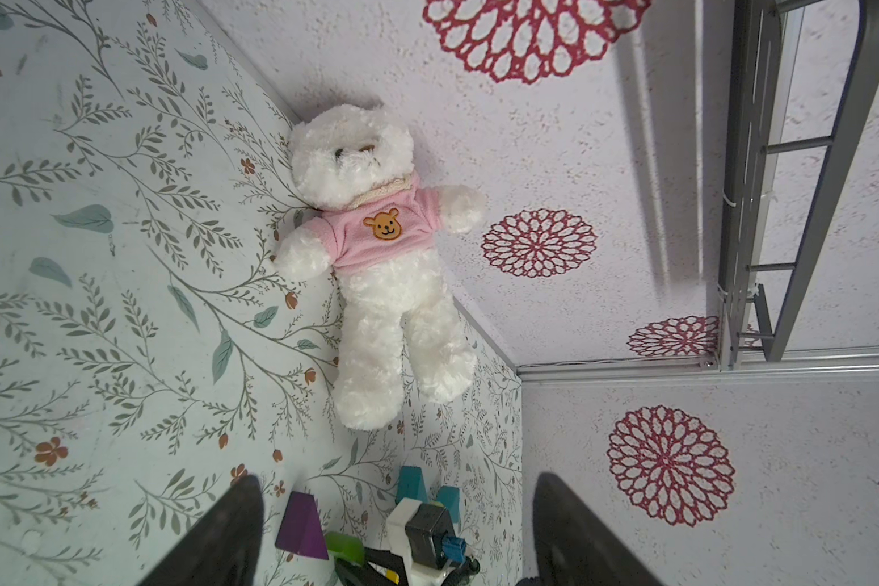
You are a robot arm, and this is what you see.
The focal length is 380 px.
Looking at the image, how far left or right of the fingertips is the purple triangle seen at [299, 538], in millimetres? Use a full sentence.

The lateral shift required before the jaws line up with the purple triangle seen at [299, 538] is 20 millimetres to the left.

